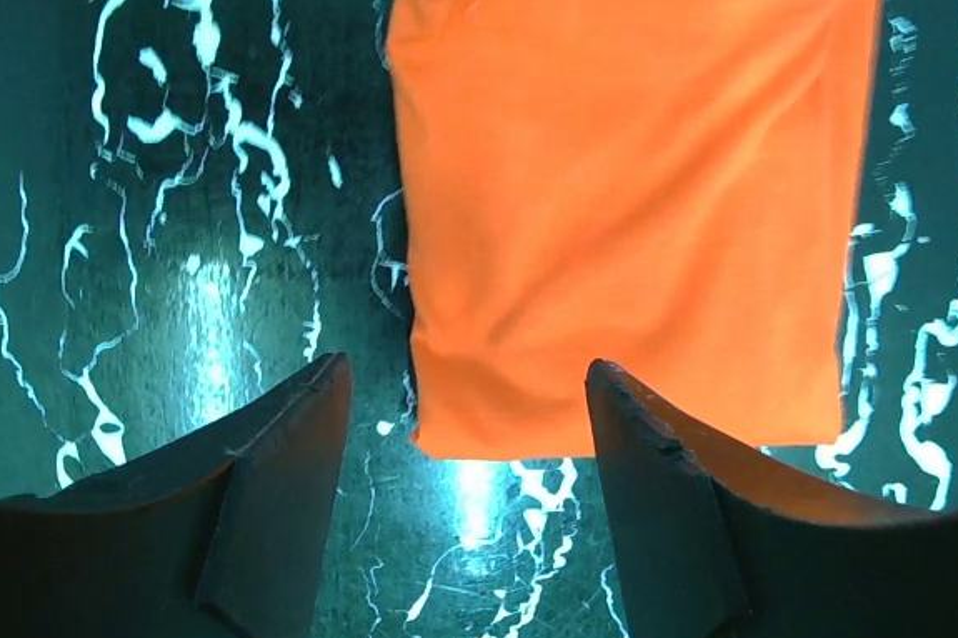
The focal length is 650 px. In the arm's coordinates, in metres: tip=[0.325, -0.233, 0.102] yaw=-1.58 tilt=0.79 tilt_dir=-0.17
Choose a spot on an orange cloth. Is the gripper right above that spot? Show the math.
Orange cloth: pixel (632, 69)
Going straight down, the gripper lands at: (436, 332)
Gap right in the image ≈ 0.064 m
Gap up in the image ≈ 0.090 m
Image right, in the arm's axes = (cos(yaw), sin(yaw)) = (cos(-1.58), sin(-1.58)) = (-0.009, -1.000)
Image up, in the arm's axes = (-sin(yaw), cos(yaw)) = (1.000, -0.009)
Move = gap right × image right + gap up × image up = 0.064 × (-0.009, -1.000) + 0.090 × (1.000, -0.009) = (0.089, -0.065) m
New position = tip + move = (0.325, -0.233) + (0.089, -0.065) = (0.414, -0.298) m
Distance to move = √(0.089² + (-0.065)²) = 0.110 m
Lined up (within 0.02 m)? 0.110 ≥ 0.02, so no
